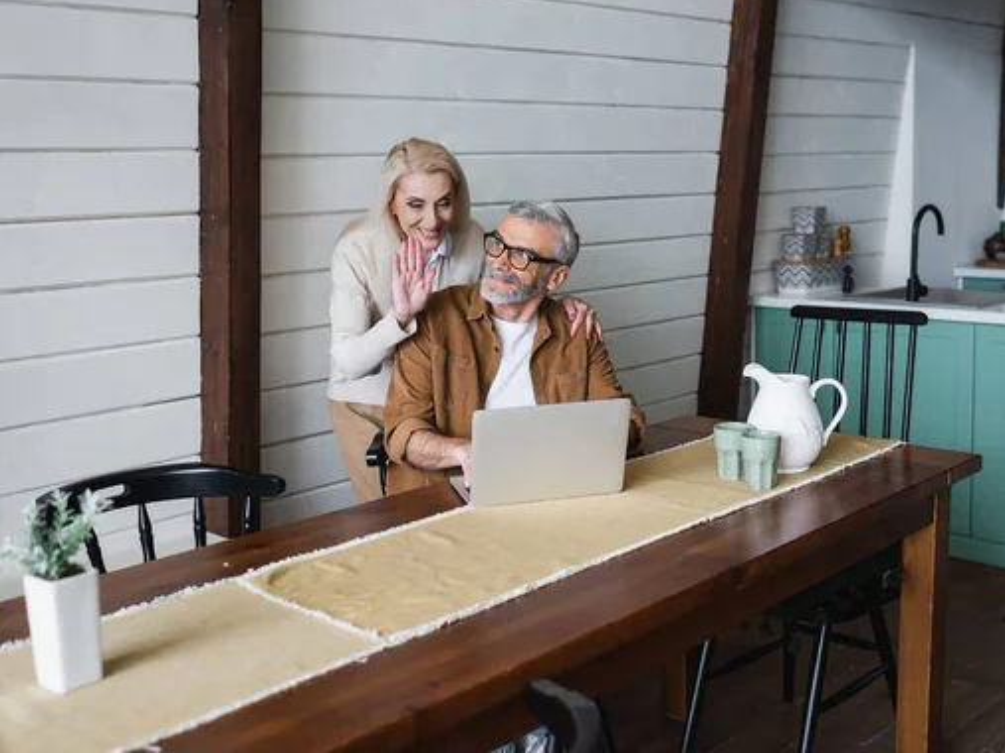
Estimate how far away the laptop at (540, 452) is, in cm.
239.8
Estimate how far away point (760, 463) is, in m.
2.600
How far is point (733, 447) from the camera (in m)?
2.666
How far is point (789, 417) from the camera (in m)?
2.730
